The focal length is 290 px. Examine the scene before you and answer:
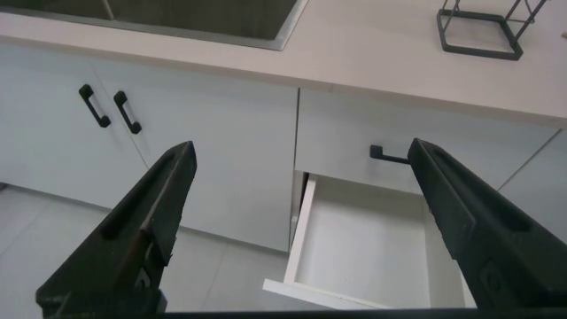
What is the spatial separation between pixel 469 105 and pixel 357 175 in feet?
0.76

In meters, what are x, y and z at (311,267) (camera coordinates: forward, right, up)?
(0.641, 0.071, -0.231)

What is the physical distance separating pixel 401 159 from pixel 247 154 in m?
0.29

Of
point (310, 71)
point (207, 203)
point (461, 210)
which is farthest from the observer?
point (207, 203)

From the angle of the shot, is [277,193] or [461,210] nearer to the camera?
[461,210]

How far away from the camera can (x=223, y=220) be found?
2.768 ft

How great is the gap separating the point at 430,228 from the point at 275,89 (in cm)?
49.7

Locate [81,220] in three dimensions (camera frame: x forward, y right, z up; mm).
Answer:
(1080, -739, -215)

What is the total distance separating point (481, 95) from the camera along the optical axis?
0.39 metres

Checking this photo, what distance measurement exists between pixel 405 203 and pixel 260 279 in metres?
0.51

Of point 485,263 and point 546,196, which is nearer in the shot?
point 485,263

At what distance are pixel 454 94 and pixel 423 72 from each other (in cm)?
6.2

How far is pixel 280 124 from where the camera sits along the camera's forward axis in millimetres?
504

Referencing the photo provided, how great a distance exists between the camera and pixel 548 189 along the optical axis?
466mm

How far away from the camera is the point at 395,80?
410mm

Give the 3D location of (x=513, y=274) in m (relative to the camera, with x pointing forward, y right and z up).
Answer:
(0.070, 0.058, -0.028)

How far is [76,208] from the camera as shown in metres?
1.10

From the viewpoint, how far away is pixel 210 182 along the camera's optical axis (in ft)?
2.32

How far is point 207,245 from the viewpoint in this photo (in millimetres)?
1006

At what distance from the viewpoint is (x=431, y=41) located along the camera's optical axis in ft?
1.64

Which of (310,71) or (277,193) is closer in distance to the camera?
(310,71)

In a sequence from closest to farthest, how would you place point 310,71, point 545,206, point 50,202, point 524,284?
point 524,284, point 310,71, point 545,206, point 50,202

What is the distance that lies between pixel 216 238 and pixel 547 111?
0.92m
